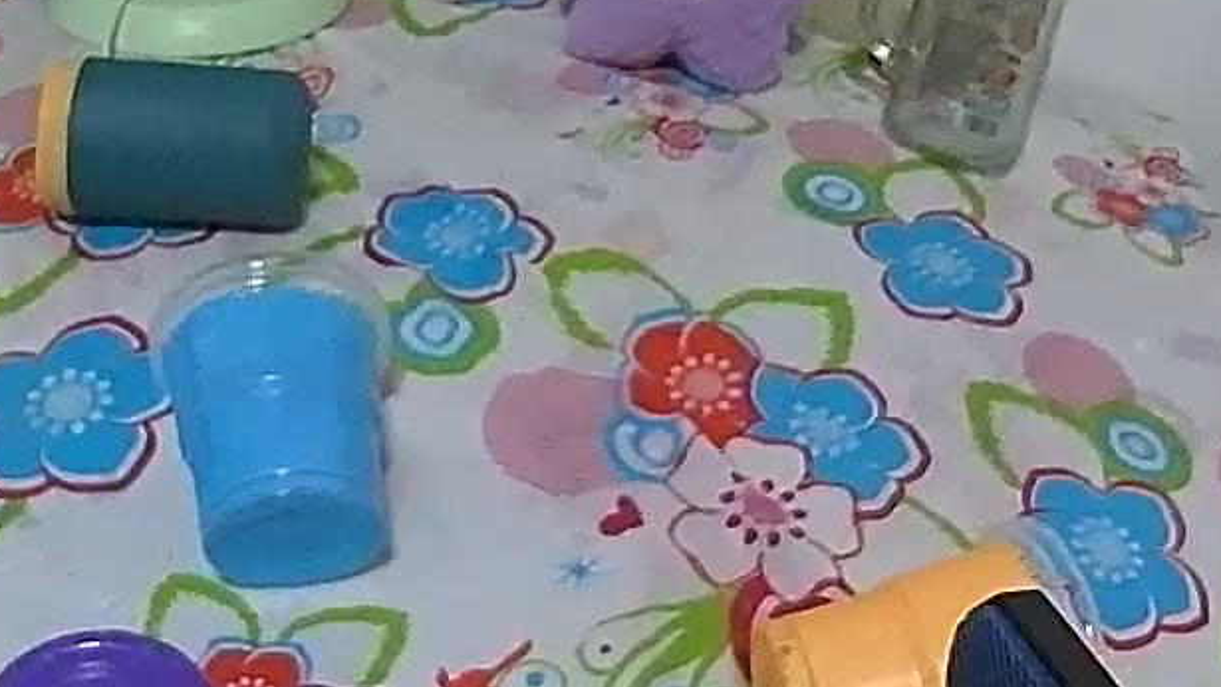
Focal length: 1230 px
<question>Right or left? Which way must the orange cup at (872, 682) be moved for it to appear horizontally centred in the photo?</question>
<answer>Left.</answer>
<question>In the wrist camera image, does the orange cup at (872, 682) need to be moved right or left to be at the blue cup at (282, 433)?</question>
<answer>Left.</answer>
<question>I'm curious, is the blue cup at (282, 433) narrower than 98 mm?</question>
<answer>Yep.</answer>
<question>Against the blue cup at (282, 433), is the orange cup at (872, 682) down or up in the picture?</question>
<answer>Down.</answer>
